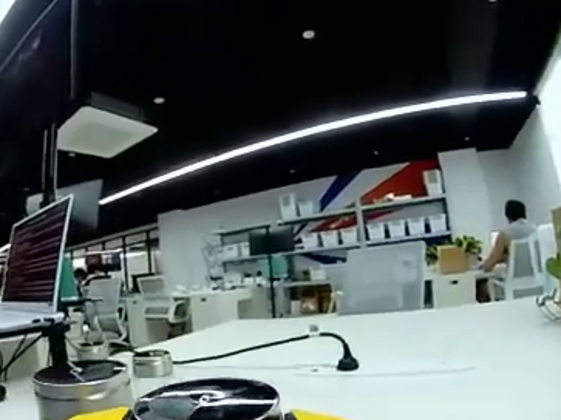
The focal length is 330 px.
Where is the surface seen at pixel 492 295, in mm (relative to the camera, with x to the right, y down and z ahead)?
(1820, 598, 2258)

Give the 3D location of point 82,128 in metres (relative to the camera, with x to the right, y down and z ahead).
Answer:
(-1.884, -0.888, 2.742)

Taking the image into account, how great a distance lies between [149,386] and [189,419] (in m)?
0.255

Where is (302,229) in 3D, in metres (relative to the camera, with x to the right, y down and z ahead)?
(0.363, 0.315, 5.466)

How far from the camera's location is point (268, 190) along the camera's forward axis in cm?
565.0

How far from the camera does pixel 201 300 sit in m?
3.414

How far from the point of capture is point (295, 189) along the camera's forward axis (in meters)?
5.715

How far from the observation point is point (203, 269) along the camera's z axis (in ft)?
16.946

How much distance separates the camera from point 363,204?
5044 millimetres

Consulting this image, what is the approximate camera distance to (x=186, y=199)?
5.510 m

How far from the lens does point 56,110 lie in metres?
0.486

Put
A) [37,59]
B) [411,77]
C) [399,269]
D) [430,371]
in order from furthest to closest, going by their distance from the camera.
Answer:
[411,77] > [399,269] > [37,59] > [430,371]

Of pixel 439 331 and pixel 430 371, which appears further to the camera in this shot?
pixel 439 331

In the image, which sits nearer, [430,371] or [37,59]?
[430,371]

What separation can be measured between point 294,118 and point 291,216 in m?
1.942

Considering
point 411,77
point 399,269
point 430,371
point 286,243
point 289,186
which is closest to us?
point 430,371

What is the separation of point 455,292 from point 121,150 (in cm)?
366.0

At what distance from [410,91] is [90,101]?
3.404 m

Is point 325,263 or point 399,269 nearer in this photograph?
point 399,269

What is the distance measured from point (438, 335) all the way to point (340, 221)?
15.312 ft

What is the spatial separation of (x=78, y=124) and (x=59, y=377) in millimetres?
3238

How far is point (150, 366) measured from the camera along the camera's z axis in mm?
289

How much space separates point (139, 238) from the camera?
5.167 m
